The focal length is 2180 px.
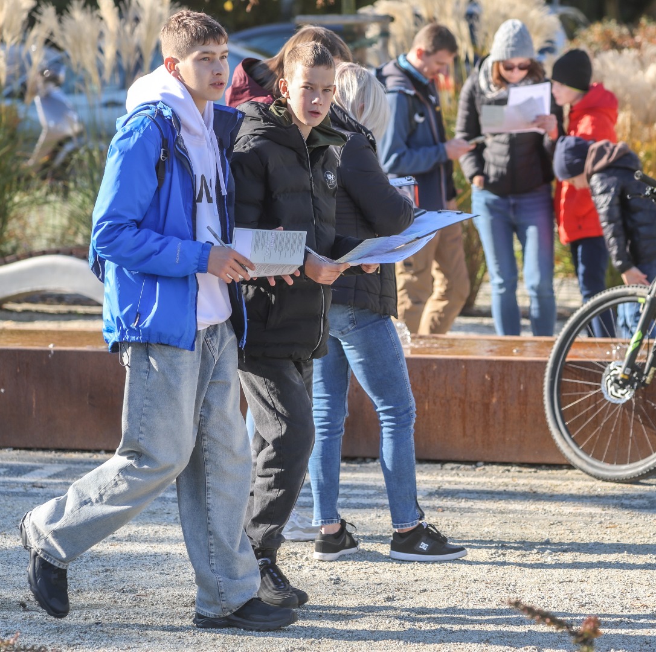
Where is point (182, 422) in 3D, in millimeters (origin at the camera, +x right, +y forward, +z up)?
(-392, 5875, -260)

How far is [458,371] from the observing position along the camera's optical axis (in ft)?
32.9

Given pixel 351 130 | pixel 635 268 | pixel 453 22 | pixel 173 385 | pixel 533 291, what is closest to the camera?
pixel 173 385

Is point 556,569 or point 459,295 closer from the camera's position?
point 556,569

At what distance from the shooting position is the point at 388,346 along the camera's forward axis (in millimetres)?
7422

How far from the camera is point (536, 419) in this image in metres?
9.95

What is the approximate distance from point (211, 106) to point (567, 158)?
562 centimetres

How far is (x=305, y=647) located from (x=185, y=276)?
1.12m

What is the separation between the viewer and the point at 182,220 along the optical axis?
19.1 feet

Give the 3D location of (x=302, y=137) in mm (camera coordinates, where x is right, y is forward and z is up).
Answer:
(-75, 6477, 560)

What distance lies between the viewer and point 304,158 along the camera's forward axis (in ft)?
21.3

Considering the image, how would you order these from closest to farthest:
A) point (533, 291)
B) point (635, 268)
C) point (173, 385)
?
point (173, 385) < point (635, 268) < point (533, 291)

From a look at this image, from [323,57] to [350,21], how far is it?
12.4m

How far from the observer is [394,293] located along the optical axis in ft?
24.9

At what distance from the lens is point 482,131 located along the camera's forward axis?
39.9ft

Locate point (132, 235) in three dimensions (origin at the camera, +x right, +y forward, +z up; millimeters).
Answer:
(-501, 5578, 231)

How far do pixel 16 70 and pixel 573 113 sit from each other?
772 cm

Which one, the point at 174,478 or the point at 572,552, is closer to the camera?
the point at 174,478

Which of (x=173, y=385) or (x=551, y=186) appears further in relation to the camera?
(x=551, y=186)

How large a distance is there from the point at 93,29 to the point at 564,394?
9077mm

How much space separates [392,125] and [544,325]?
1708 mm

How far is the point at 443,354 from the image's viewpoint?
10.4m

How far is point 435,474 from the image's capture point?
9.80 metres
